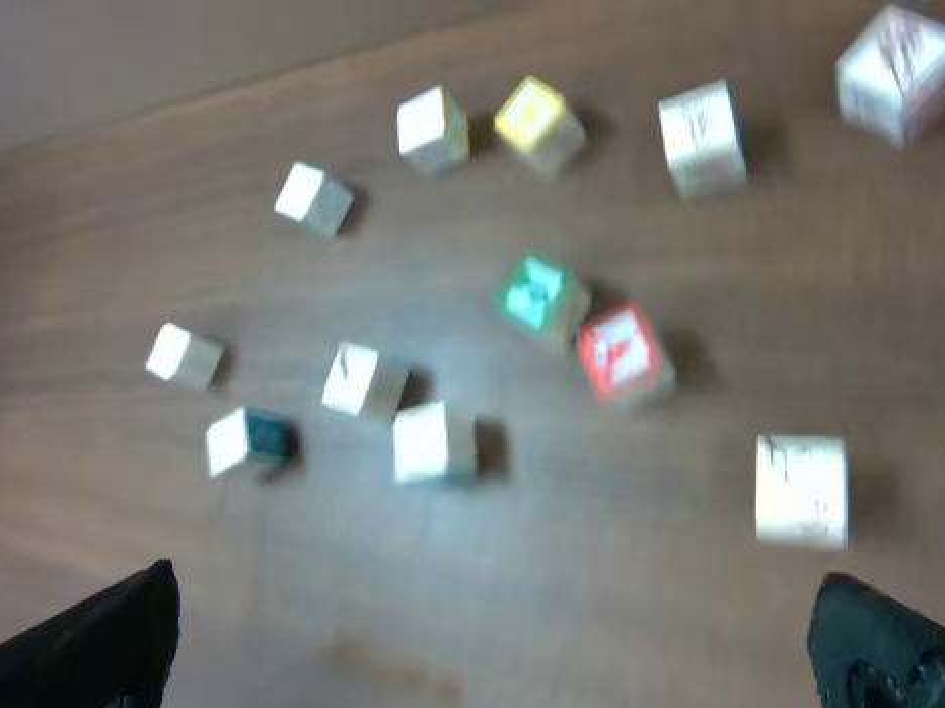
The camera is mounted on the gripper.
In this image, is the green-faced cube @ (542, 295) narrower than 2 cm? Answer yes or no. No.
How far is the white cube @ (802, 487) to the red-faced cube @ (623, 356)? 8.5 cm.
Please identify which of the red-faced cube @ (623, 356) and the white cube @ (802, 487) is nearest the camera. The white cube.
